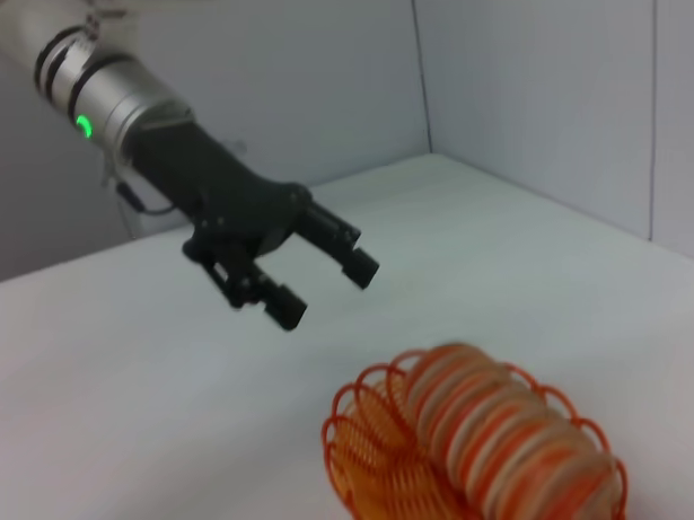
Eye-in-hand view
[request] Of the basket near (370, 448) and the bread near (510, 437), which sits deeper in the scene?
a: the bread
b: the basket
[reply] b
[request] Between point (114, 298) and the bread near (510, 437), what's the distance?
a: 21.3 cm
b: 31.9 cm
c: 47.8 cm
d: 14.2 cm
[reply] c
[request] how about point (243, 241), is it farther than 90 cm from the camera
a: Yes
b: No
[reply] b
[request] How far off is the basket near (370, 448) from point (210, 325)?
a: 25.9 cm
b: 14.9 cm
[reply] a
